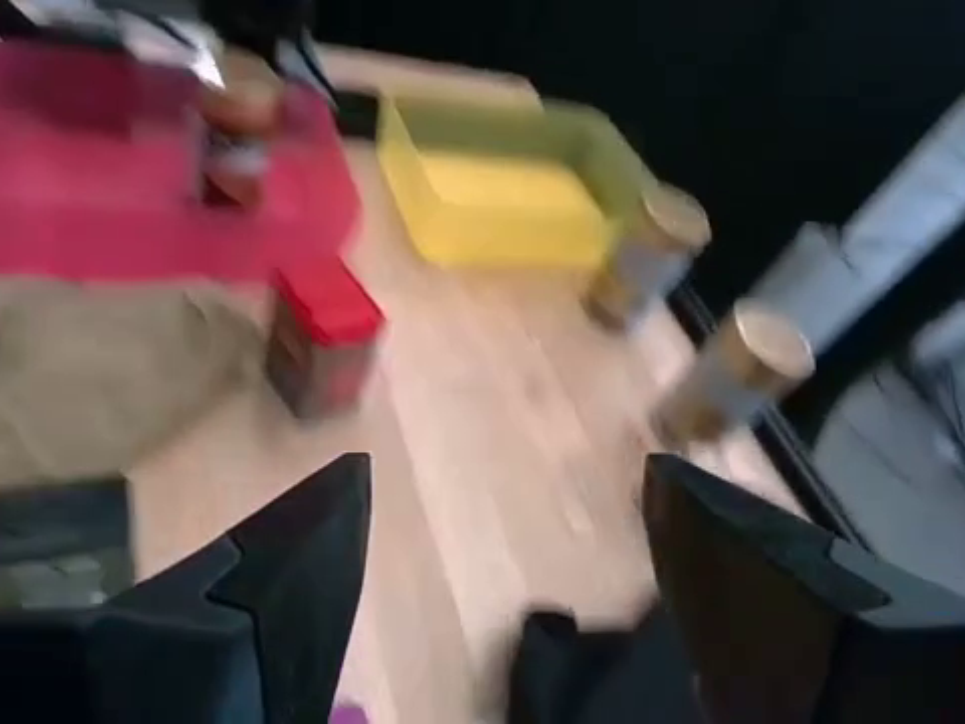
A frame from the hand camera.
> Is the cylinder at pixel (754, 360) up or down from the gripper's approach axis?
Down.
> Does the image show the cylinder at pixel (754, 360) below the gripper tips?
No.
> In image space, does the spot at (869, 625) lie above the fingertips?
No.
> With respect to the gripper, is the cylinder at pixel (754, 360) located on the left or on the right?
Right.
